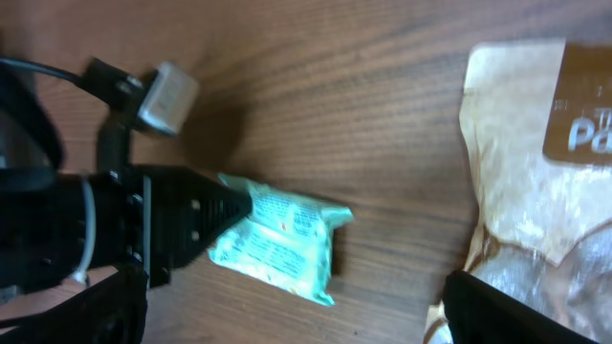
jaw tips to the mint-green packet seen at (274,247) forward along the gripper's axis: 13.0 centimetres
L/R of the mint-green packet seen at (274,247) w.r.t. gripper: left
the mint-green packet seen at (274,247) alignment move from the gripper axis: left by 2.4 centimetres, down by 8.9 centimetres
